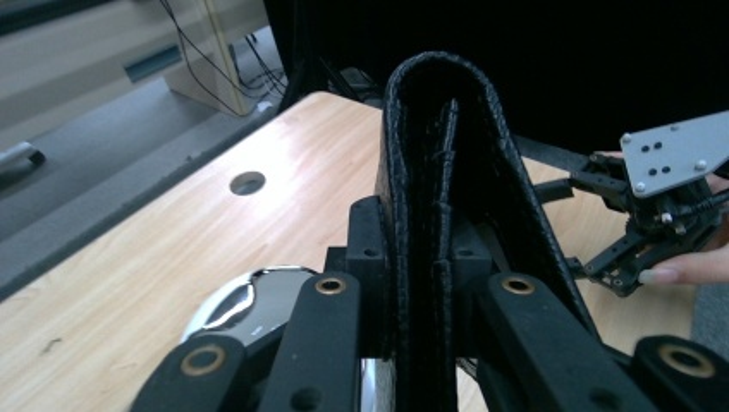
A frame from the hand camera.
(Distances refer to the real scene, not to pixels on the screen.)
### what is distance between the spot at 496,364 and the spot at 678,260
29.2 centimetres.

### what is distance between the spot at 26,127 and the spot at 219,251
109.6 centimetres.

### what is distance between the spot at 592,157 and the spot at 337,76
132.6 centimetres.

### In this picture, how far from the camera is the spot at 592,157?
34.8 centimetres.

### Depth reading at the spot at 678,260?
27.3 centimetres.

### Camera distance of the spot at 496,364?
6.9 centimetres.

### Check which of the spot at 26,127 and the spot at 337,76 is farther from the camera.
The spot at 337,76.

